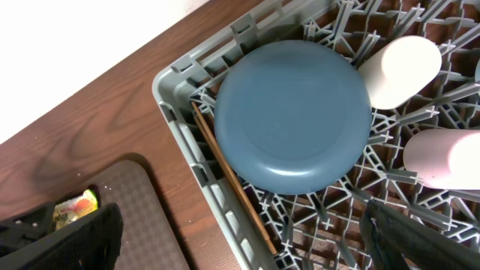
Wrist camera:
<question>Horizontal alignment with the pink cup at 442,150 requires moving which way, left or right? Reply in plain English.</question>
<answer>From the hand's current position, the pink cup at 442,150 is to the right.</answer>
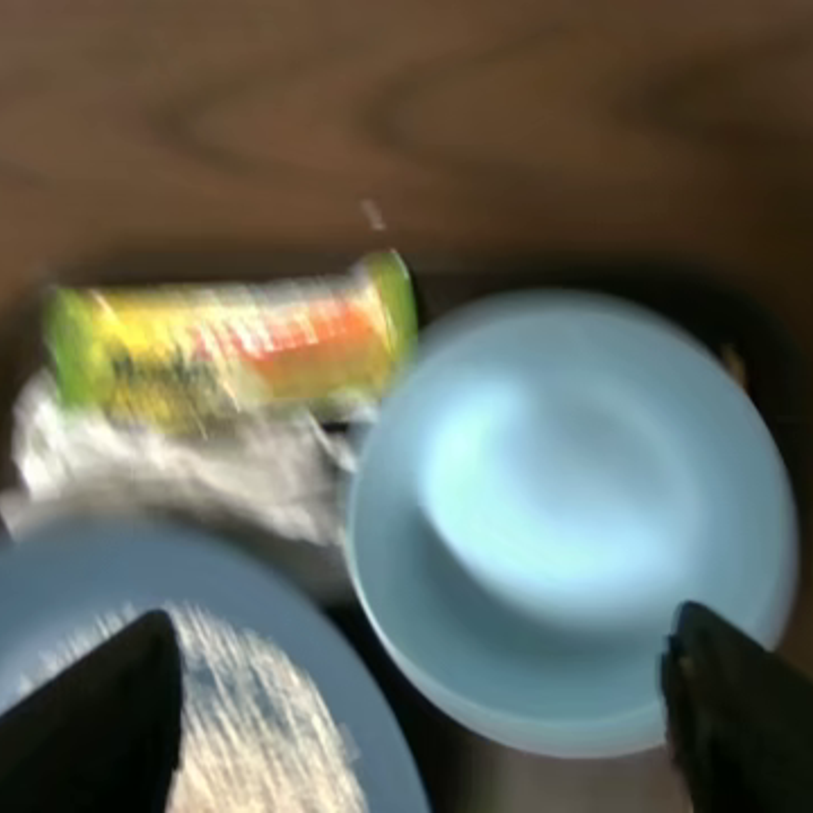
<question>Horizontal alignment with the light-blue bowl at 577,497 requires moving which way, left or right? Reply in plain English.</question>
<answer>From the hand's current position, the light-blue bowl at 577,497 is to the right.</answer>
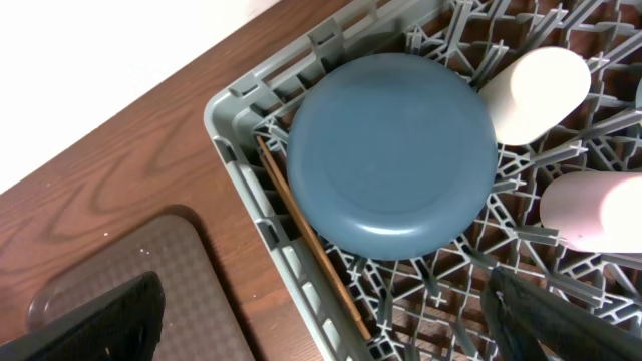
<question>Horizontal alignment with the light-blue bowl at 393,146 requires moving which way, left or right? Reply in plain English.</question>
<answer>From the hand's current position, the light-blue bowl at 393,146 is to the right.</answer>
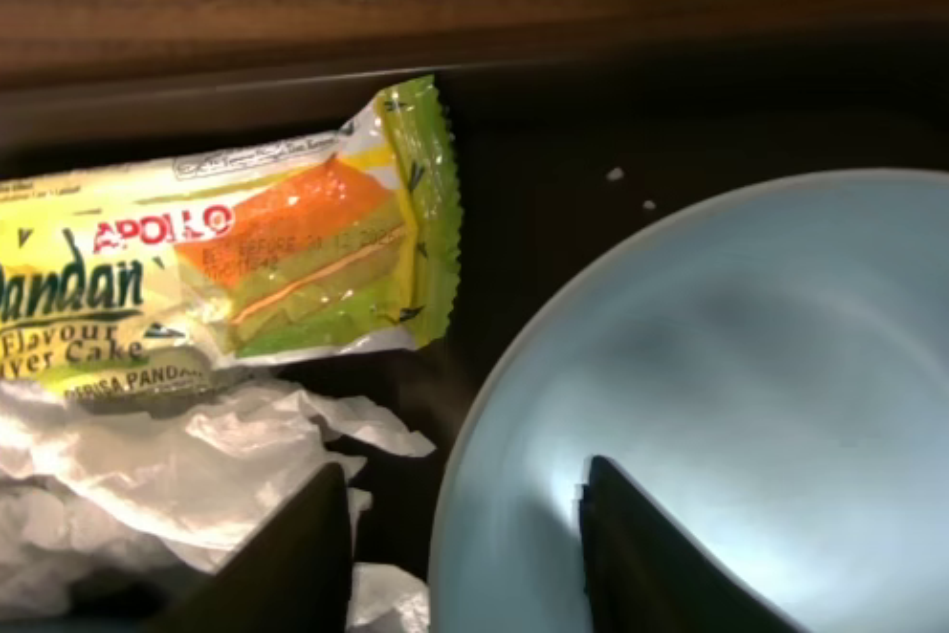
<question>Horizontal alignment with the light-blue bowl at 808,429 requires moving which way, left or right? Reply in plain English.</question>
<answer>From the hand's current position, the light-blue bowl at 808,429 is to the right.</answer>
